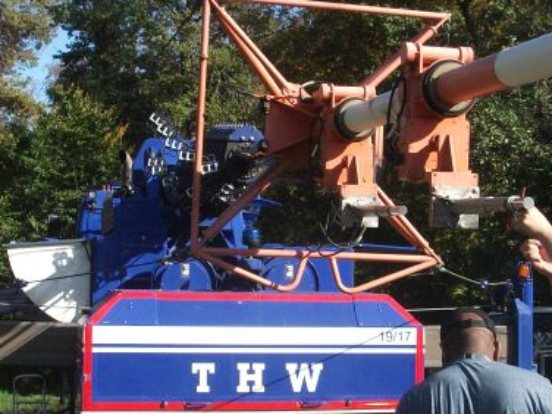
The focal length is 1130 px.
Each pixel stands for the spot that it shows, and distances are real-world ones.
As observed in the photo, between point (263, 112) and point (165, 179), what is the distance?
1897 millimetres

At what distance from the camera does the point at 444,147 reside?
5.53 metres

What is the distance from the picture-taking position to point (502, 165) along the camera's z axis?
17.2 meters

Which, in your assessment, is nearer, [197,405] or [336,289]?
[197,405]

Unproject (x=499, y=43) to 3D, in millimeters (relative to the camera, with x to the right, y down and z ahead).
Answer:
(4352, -3180, 21993)

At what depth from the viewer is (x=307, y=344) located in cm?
741

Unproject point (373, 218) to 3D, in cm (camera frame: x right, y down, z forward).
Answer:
(54, 6, 622)

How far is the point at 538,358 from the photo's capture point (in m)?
14.3

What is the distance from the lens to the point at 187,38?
29.7 m

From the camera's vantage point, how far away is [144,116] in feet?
96.6

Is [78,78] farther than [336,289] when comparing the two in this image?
Yes

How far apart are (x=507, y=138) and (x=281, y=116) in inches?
416

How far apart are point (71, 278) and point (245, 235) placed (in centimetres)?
145

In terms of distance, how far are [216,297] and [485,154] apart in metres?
10.7

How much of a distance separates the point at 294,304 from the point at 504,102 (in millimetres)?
11180

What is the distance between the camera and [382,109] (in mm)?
6023

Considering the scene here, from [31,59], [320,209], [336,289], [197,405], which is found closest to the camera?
[197,405]

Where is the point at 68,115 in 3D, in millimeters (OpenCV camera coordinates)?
(-4722, -2085, 25882)

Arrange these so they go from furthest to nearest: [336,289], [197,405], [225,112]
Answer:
[225,112], [336,289], [197,405]

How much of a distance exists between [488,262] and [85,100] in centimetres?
1228

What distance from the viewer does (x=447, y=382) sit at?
3912 millimetres

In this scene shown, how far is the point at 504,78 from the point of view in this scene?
4727 millimetres

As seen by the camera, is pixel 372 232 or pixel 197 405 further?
pixel 372 232
